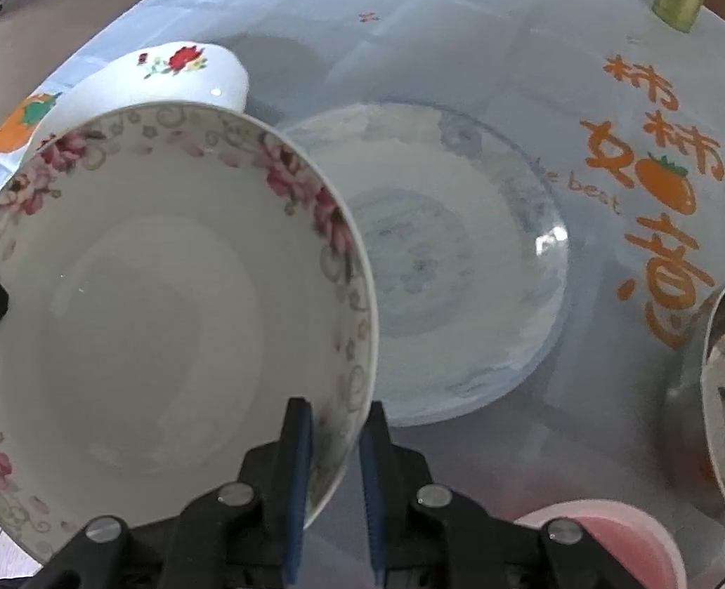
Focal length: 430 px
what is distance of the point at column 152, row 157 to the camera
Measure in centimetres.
Around 14 cm.
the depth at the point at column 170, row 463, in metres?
Around 0.13 m.
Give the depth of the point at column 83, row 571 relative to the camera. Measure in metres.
Around 0.05 m.
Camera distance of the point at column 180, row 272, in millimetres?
Around 148 mm.
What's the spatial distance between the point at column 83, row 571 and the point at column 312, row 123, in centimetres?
Around 23 cm.
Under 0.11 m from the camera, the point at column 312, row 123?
No.
